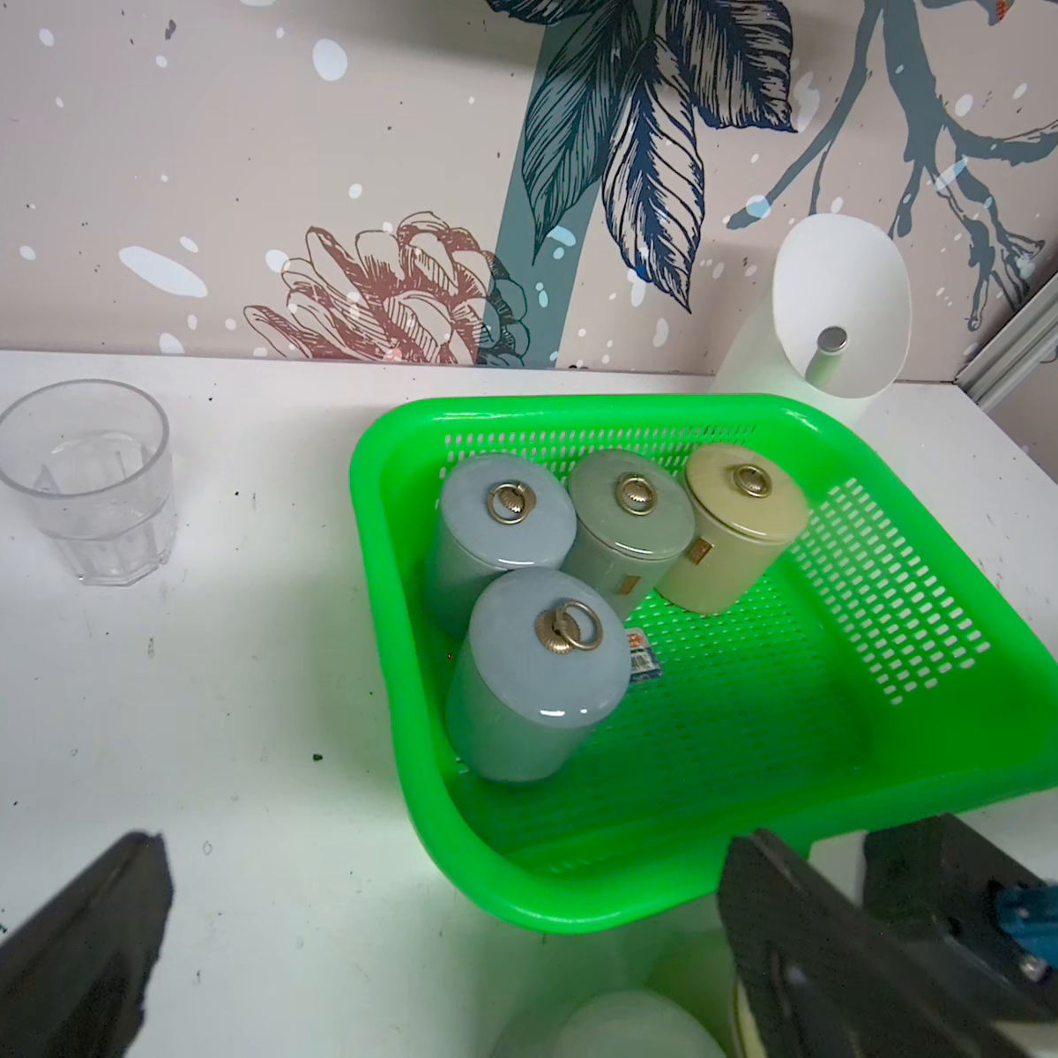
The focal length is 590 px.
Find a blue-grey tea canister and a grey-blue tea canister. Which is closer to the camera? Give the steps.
Blue-grey tea canister: pixel (632, 504), depth ≈ 34.5 cm
Grey-blue tea canister: pixel (539, 685), depth ≈ 25.3 cm
Depths: 25.3 < 34.5
Closer to the camera: grey-blue tea canister
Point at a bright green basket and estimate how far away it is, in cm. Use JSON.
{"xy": [861, 703], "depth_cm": 39.9}
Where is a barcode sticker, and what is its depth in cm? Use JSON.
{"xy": [650, 659], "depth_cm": 39.5}
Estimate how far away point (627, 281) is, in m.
0.57
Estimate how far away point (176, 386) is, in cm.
46.7
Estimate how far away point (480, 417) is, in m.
0.37
